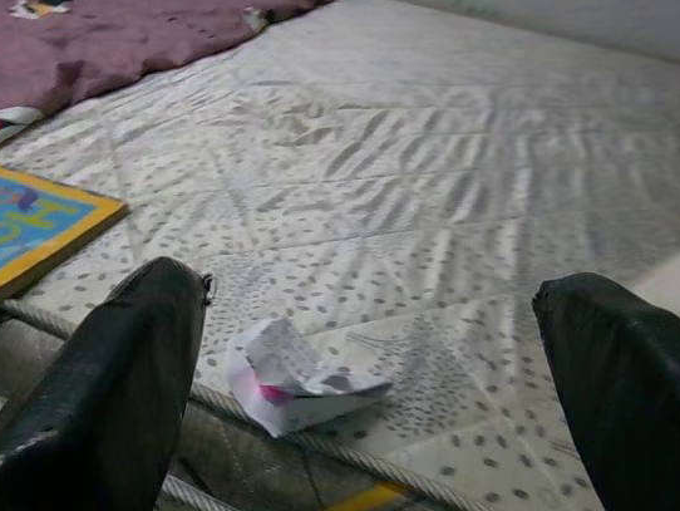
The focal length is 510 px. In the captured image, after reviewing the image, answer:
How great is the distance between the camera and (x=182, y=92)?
2.232 feet

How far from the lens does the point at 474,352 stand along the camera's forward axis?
1.208ft

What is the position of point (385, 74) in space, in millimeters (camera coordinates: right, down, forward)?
(75, -298, 851)

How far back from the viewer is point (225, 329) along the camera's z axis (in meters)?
0.353

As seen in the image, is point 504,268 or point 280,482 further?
point 504,268

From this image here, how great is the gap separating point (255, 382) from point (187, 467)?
6.9cm

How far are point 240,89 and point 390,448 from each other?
1.860 ft

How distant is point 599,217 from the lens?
1.847 ft

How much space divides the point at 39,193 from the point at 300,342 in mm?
281

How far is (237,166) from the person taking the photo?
54.0 cm

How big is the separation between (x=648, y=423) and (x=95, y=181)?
504 millimetres

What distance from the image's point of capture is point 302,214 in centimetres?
48.2

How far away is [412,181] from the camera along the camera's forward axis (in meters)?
0.564

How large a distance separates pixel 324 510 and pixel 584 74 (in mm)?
1020

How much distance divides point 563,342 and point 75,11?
0.977m

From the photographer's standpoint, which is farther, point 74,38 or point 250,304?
point 74,38

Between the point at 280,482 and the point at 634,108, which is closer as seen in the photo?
the point at 280,482

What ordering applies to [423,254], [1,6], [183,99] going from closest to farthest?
[423,254] < [183,99] < [1,6]

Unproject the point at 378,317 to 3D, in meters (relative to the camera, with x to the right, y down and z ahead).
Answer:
(0.028, 0.046, 0.384)

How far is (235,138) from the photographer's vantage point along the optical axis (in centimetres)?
59.2

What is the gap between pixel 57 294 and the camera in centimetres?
35.9

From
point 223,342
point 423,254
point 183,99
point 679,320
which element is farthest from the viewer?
point 183,99

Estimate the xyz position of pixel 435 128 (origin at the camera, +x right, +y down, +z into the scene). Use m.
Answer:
(0.129, -0.171, 0.698)
